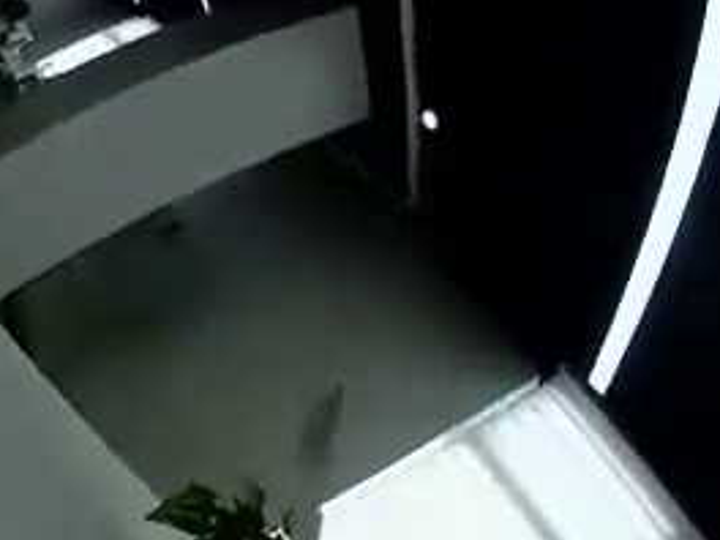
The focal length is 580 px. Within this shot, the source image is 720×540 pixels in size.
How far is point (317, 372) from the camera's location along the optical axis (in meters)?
2.825

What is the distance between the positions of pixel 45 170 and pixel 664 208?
8.143 feet

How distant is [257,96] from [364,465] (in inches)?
72.04

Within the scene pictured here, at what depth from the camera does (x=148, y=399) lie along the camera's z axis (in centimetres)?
273.6

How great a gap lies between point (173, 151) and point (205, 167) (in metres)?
0.211

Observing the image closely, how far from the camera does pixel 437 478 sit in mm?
2473

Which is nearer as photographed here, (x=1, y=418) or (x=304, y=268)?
(x=1, y=418)

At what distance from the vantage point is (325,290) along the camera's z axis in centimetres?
317.6

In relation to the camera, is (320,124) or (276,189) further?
(276,189)

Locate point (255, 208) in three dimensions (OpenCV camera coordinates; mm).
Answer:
(-658, -403, 3646)

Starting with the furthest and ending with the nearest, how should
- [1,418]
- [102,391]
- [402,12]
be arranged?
[102,391] > [402,12] > [1,418]

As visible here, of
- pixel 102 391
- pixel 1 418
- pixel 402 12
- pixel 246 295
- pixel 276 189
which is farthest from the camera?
pixel 276 189

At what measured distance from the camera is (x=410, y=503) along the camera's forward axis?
2.396 metres

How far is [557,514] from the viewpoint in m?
2.329

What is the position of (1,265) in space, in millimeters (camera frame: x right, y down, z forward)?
(-1722, -104, 2428)

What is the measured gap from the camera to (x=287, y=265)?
3302mm

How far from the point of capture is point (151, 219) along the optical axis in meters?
3.626

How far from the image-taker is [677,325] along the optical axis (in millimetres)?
2299

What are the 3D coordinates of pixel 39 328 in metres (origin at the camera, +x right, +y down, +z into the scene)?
(-1.908, 0.275, 3.070)

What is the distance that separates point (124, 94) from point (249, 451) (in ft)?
5.743

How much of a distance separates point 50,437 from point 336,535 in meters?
1.690

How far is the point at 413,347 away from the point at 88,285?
6.531 ft

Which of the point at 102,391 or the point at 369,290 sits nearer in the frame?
the point at 102,391
